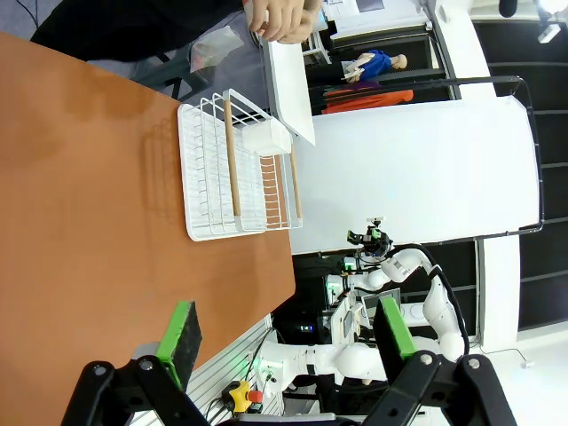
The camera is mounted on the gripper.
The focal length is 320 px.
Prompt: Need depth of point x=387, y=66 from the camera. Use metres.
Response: 3.64m

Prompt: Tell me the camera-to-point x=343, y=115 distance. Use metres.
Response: 1.88m

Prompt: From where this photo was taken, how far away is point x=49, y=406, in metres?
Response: 0.29m

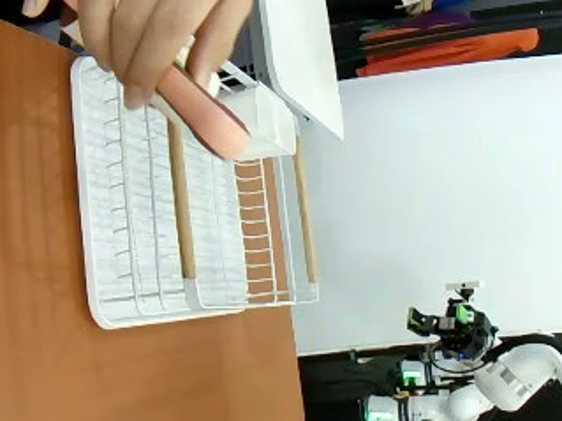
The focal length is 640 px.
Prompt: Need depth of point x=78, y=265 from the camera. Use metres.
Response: 0.65m

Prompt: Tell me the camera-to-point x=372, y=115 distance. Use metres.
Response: 1.94m

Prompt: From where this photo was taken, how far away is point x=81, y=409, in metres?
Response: 0.61m

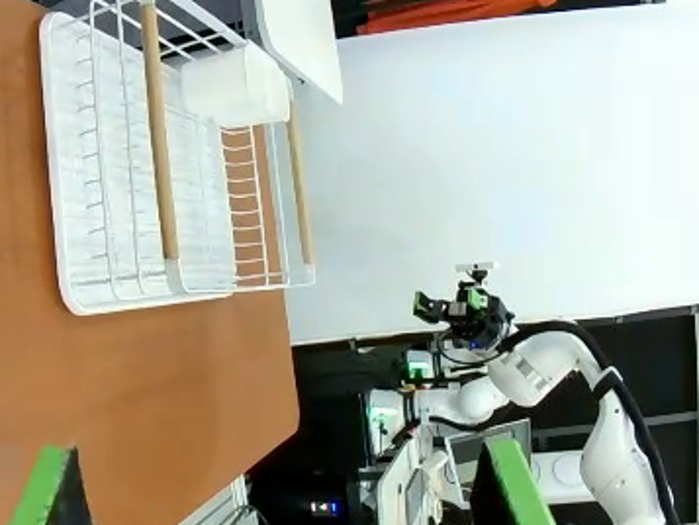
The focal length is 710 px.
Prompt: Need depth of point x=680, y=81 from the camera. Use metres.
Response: 1.79m

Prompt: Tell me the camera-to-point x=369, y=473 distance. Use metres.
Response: 2.14m

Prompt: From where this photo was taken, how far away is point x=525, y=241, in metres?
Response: 1.88m

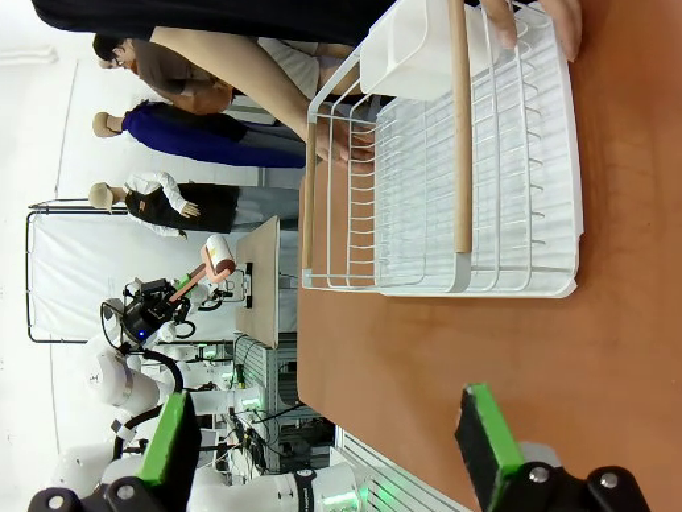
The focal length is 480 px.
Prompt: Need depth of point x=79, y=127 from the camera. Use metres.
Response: 2.99m

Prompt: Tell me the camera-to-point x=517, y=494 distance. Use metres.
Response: 0.09m

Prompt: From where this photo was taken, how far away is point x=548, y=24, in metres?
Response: 0.44m

